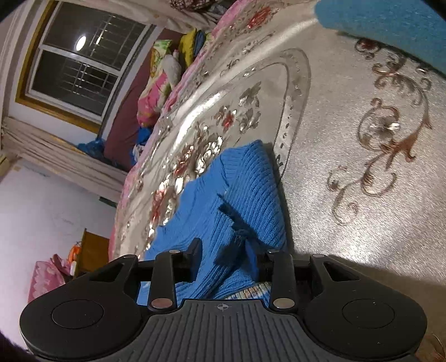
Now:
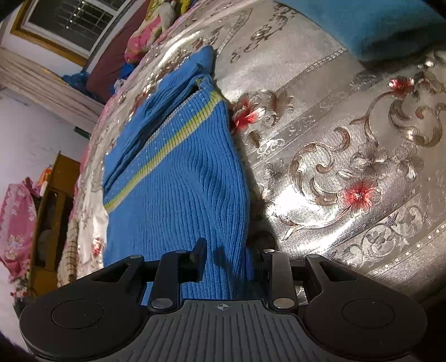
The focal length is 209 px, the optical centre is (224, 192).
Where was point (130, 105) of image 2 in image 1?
[149, 202]
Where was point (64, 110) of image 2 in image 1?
[85, 181]
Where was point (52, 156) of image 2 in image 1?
[79, 231]
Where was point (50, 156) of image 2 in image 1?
[76, 231]
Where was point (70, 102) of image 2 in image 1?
[90, 171]
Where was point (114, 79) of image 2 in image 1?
[132, 145]
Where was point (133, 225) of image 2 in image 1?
out of view
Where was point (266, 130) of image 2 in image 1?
out of view
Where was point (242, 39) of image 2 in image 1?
[331, 133]
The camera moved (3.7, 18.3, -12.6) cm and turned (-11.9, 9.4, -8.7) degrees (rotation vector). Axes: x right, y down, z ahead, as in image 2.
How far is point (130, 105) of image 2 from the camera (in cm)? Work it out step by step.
In image 1: (149, 202)
Lens distortion: too large to triangulate
Depth by eye ≈ 62.7 cm
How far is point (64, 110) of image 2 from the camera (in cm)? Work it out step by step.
In image 1: (85, 181)
Lens distortion: too large to triangulate
Depth by eye ≈ 180.2 cm
